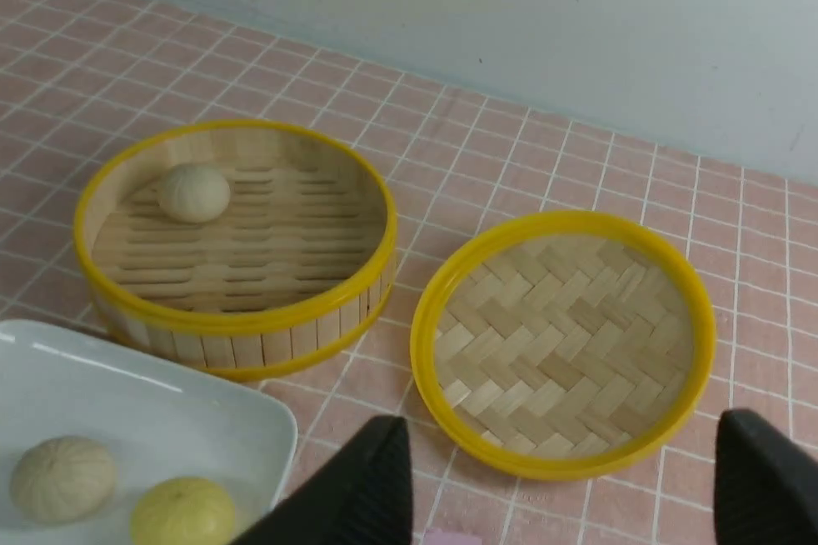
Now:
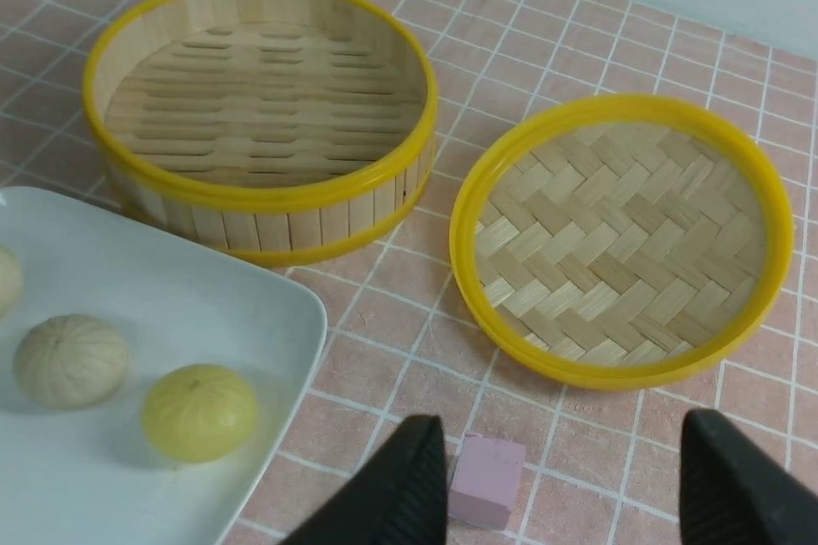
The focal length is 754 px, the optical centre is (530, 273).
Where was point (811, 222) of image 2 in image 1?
[740, 315]
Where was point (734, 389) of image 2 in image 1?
[674, 473]
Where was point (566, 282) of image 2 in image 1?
[518, 382]
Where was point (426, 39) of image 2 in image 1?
[386, 164]
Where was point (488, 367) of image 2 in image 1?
[448, 465]
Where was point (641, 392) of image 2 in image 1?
[590, 481]
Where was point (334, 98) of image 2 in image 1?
[303, 223]
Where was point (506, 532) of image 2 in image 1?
out of view
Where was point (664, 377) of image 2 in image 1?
[610, 465]
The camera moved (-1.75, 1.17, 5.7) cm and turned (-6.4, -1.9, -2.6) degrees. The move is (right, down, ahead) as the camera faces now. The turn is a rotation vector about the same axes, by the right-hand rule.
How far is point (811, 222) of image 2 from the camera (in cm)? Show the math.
In image 1: (740, 315)
Lens distortion: small
With the camera's turn undone = (740, 315) rotated by (6.4, 1.9, 2.6) degrees = (767, 241)
Parallax in x = 767 − 811 = -44 px
Pixels from centre = 767 − 530 = 237 px
Depth = (focal length × move right − pixels from centre × move ahead) / parallax = (754 × (-1.75) − 237 × 5.7) / (-44) = (-1319.5 − 1350.9) / (-44) = -2670.4 / (-44) = 60.7 cm
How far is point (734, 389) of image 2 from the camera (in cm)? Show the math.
In image 1: (674, 473)
Lens distortion: small
With the camera's turn undone = (674, 473) rotated by (6.4, 1.9, 2.6) degrees = (689, 393)
Parallax in x = 689 − 734 = -45 px
Pixels from centre = 689 − 530 = 159 px
Depth = (focal length × move right − pixels from centre × move ahead) / parallax = (754 × (-1.75) − 159 × 5.7) / (-45) = (-1319.5 − 906.3) / (-45) = -2225.8 / (-45) = 49.5 cm
